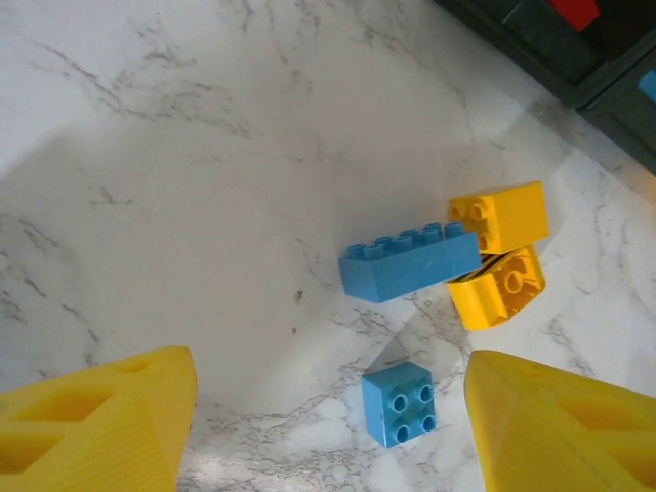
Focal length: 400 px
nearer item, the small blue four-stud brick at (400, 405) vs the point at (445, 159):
small blue four-stud brick at (400, 405)
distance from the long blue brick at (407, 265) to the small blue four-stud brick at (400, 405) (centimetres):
7.1
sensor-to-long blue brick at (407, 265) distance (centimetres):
18.2
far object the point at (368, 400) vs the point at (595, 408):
point at (368, 400)
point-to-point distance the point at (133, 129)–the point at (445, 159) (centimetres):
16.1
